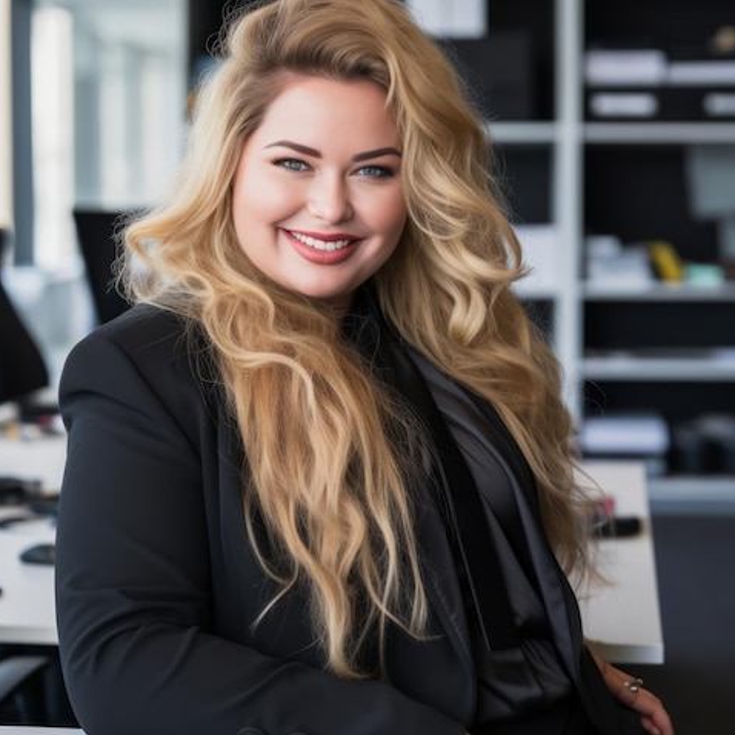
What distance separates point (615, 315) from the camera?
204 inches

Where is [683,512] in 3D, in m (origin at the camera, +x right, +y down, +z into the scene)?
(1.21, 0.56, 4.90)

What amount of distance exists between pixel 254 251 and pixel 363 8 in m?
0.29

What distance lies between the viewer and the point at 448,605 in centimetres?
128

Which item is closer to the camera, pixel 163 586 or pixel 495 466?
pixel 163 586

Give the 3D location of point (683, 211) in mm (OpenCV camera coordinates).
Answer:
(1274, -630, 5151)

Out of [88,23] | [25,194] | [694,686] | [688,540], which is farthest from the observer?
[88,23]

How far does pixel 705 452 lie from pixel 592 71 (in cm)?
152

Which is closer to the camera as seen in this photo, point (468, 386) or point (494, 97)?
point (468, 386)

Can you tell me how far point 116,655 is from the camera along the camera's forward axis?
1.13 meters

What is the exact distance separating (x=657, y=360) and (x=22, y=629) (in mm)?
3548

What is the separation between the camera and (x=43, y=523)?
2256 mm

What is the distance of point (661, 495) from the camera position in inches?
194

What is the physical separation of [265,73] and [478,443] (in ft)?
1.55

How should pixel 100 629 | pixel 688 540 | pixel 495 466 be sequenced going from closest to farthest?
pixel 100 629
pixel 495 466
pixel 688 540

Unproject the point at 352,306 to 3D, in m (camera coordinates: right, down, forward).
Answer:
(-0.02, -0.07, 1.55)

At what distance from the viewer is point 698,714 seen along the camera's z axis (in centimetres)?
299

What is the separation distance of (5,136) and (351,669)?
7547mm

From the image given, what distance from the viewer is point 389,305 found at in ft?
5.14

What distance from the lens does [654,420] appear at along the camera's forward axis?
16.0 ft

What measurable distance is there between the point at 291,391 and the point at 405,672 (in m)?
0.31

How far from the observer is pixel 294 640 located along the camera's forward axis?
1.23 m

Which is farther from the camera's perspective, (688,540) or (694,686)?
(688,540)
